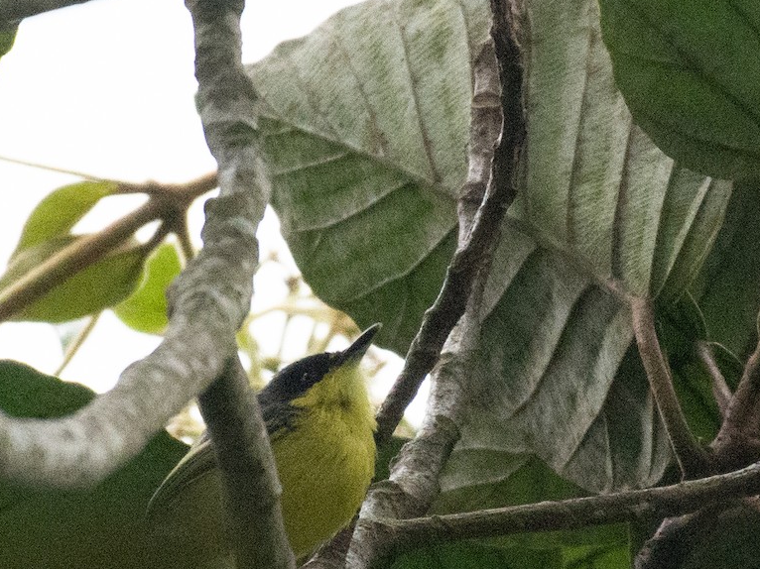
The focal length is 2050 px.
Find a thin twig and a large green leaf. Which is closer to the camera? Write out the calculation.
Thin twig: at (569, 512), depth ≈ 42.9 cm
Large green leaf: at (557, 229), depth ≈ 52.3 cm
Compare the depths: 42.9 < 52.3
Closer to the camera: thin twig
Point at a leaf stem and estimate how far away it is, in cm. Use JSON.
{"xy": [75, 259], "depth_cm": 61.3}
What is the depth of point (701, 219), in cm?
50.0
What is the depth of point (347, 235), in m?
0.552
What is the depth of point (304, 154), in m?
0.556
